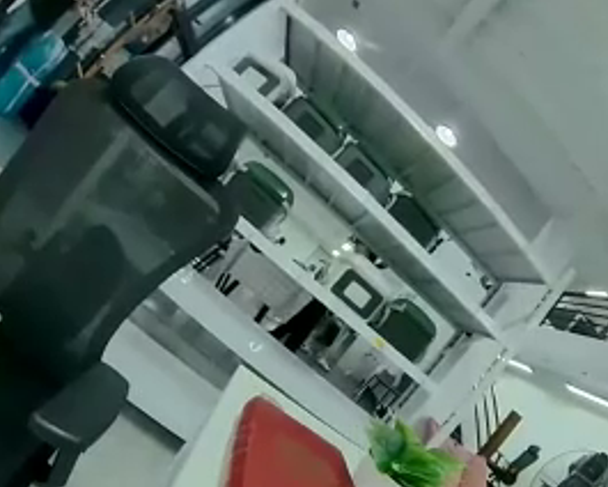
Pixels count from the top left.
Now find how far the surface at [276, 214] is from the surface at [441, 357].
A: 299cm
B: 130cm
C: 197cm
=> B: 130cm
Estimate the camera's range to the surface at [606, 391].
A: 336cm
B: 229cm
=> A: 336cm
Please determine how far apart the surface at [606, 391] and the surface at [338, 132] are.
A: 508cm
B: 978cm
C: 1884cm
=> A: 508cm
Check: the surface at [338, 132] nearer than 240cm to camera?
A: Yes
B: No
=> A: Yes
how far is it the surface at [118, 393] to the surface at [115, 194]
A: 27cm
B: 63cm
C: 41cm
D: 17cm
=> C: 41cm
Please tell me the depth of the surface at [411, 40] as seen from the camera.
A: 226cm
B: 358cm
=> A: 226cm
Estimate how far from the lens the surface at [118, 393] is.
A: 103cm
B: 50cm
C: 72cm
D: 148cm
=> B: 50cm
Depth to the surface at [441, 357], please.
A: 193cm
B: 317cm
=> A: 193cm
